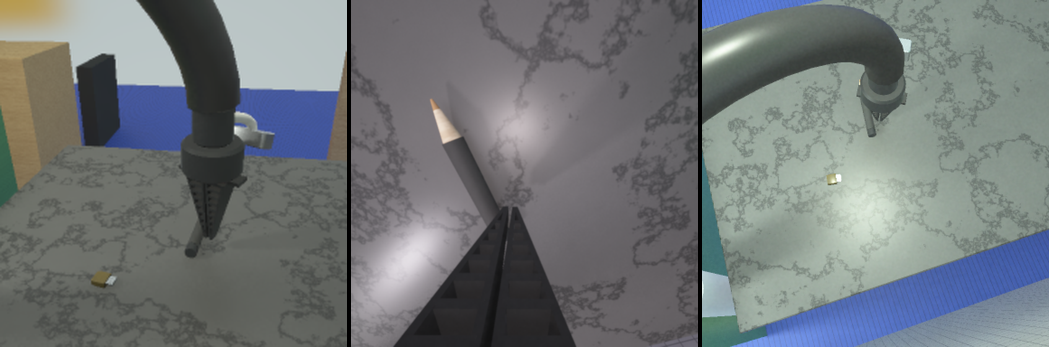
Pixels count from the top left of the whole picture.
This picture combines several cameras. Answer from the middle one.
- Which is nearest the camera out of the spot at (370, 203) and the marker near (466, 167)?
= marker near (466, 167)
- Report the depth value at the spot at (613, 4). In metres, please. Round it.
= 0.10
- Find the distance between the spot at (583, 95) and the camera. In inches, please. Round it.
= 5
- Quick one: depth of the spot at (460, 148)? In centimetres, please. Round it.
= 12
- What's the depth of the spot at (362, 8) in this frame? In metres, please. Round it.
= 0.10
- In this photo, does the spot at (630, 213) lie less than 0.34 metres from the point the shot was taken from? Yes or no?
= yes
